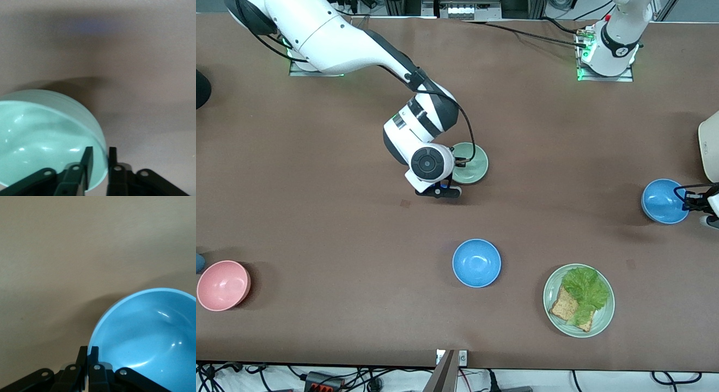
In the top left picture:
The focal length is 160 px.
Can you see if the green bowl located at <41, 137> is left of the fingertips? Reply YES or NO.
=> YES
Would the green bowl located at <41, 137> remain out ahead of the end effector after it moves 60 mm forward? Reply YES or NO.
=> NO
